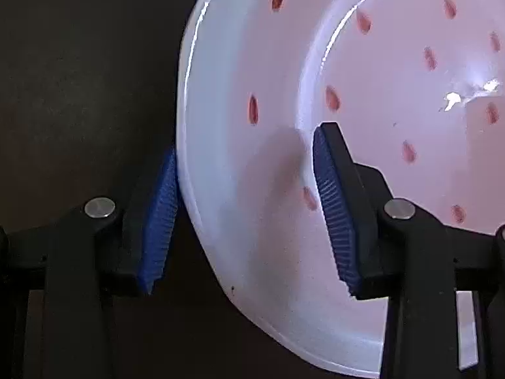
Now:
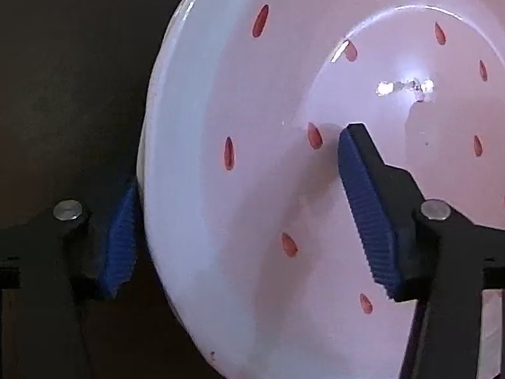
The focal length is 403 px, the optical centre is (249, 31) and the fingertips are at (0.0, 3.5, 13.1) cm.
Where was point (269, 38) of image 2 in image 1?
[287, 11]
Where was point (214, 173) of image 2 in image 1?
[239, 127]
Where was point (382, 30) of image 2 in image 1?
[393, 2]
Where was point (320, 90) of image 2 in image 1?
[335, 58]
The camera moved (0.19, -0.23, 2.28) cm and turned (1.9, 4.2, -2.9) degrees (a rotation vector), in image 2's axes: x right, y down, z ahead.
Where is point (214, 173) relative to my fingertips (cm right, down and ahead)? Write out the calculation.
In image 1: (239, 127)
Lens distortion: too large to triangulate
Depth: about 9.8 cm
Right of the camera = (x - centre x) * depth / focal length = (214 - 249) * 9.8 / 403 = -0.9 cm
Down from the camera = (y - centre y) * depth / focal length = (173 - 31) * 9.8 / 403 = 3.5 cm
From the fingertips = (right, down, depth) - fingertips = (-0.9, 3.5, 9.8) - (0.0, 3.5, 13.1) = (-0.9, 0.0, -3.3) cm
Would closing now pinch that exact spot? maybe
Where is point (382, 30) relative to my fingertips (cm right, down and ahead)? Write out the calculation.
In image 1: (393, 2)
Lens distortion: too large to triangulate
Depth: about 13.7 cm
Right of the camera: about 4.7 cm
Down from the camera: about 0.0 cm
From the fingertips = (right, down, depth) - fingertips = (4.7, 0.0, 13.7) - (0.0, 3.5, 13.1) = (4.7, -3.5, 0.6) cm
Would closing now pinch that exact spot? no
